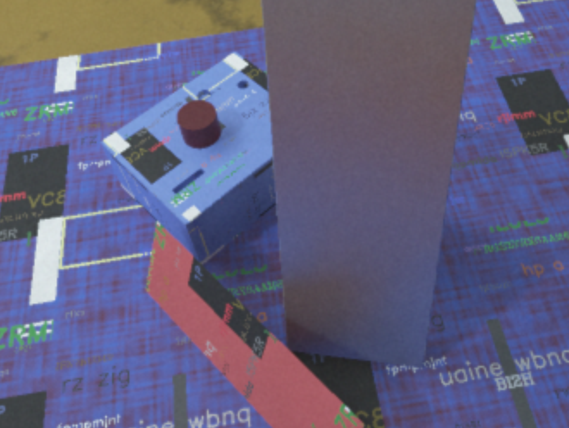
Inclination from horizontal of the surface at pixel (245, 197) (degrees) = 90
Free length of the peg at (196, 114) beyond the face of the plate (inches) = 0.6
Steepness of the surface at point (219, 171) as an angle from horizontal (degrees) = 0
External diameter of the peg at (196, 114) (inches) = 0.8
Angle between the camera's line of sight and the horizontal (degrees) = 57
